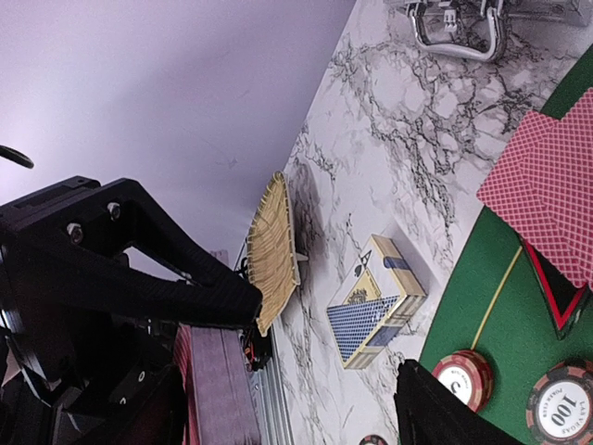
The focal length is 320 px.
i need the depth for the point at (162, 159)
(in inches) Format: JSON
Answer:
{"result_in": 21.6}
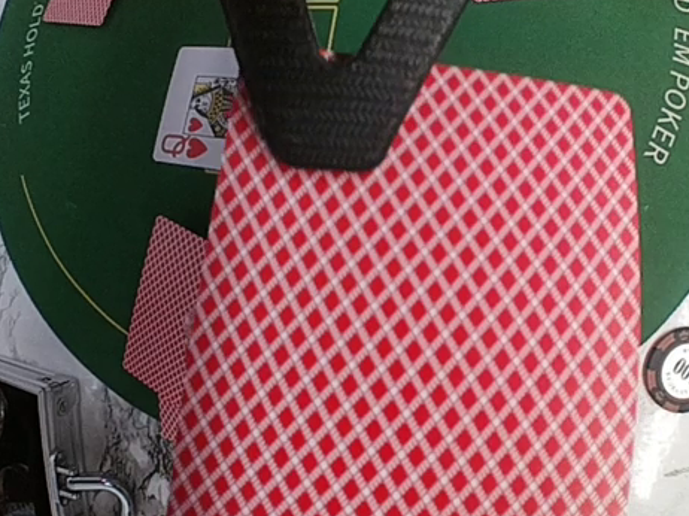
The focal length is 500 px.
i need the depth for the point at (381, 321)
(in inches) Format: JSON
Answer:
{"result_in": 2.5}
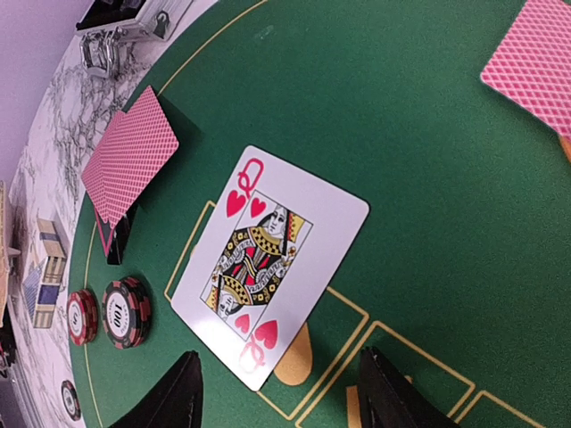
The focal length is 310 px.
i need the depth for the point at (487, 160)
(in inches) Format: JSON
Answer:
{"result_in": 3.3}
